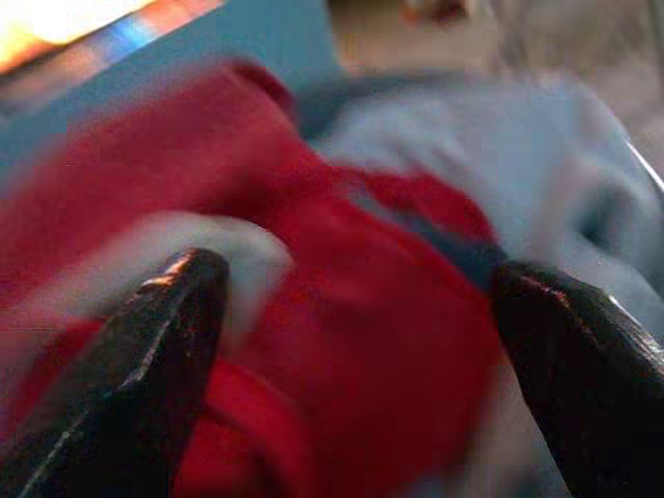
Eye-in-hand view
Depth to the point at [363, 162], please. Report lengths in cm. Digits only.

22.9

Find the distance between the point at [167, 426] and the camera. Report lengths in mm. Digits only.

68

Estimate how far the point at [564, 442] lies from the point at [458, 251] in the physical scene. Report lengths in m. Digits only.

0.072

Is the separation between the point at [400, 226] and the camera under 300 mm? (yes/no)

yes

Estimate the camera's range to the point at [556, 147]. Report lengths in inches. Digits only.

6.5

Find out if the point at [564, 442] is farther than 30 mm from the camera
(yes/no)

yes

